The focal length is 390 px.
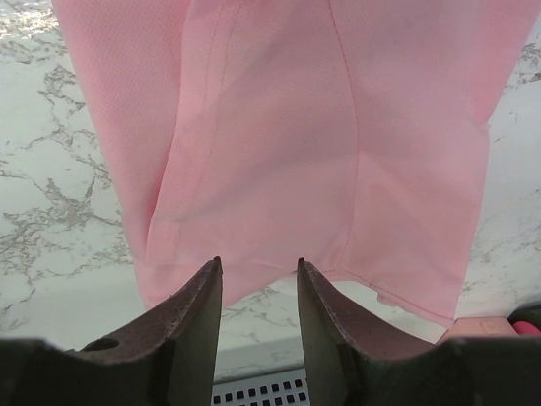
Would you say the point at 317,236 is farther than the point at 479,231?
No

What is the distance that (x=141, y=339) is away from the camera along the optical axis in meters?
0.075

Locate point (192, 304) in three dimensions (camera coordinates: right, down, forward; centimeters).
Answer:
(-2.0, 2.6, 9.7)

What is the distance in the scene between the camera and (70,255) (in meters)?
0.229

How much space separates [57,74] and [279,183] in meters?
0.121

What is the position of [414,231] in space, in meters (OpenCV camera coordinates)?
(0.097, 0.019, 0.261)

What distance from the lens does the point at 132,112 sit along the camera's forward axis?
0.181 meters

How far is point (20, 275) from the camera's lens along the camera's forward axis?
0.756 feet

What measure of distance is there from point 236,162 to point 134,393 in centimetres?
16.4

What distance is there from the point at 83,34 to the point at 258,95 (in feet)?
0.261

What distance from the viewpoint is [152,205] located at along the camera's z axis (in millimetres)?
214

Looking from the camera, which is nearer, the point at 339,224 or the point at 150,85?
the point at 150,85

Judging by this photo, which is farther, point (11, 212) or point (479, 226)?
point (479, 226)

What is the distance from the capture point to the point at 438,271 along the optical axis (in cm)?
28.0

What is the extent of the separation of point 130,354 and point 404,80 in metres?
0.185

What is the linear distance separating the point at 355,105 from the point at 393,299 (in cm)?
16.3

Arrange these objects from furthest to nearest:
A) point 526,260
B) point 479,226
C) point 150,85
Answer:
point 526,260
point 479,226
point 150,85

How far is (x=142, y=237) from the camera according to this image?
22.5cm

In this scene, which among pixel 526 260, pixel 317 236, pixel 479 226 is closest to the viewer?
pixel 317 236

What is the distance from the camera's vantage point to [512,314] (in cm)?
37.8

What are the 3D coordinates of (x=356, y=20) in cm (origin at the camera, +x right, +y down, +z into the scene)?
(3.9, -8.3, 17.7)

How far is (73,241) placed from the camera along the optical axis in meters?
0.223

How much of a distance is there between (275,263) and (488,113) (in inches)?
6.07
